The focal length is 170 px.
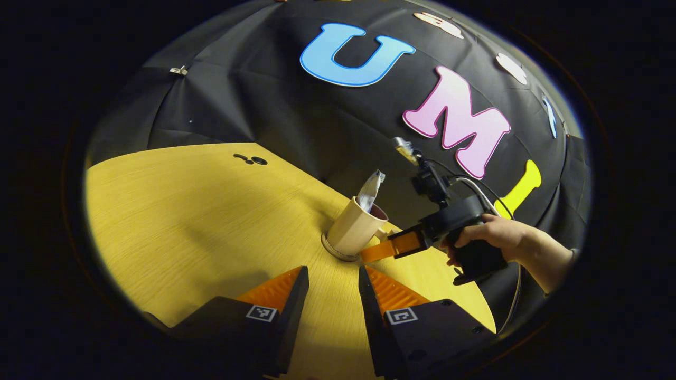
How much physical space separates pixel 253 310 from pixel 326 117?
1.763 feet

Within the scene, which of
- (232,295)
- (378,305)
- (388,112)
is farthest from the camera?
(388,112)

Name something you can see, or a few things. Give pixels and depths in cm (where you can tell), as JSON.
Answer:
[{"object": "cream cup", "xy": [354, 227], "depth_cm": 26.6}, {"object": "toothpaste", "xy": [368, 190], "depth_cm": 28.7}, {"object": "dark round coaster", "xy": [331, 250], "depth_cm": 27.1}, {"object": "yellow counter", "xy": [184, 210]}]

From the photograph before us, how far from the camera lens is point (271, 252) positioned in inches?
7.95

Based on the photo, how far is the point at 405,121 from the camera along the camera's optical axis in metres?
0.418

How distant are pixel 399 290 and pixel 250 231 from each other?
20.6 cm

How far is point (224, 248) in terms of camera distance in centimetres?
16.0

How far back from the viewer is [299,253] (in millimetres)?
230

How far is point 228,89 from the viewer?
428 millimetres

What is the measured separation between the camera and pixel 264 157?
0.519 metres

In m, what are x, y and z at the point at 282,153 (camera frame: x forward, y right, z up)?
(0.598, -0.210, 0.170)

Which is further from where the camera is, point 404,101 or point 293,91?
point 293,91

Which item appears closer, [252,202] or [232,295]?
[232,295]

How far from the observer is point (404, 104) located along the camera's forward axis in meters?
0.398

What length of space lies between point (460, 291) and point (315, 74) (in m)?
0.873

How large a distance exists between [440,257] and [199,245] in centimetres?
72.0

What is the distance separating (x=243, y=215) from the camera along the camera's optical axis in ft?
0.773

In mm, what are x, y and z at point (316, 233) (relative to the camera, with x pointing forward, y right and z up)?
(304, -40, -84)
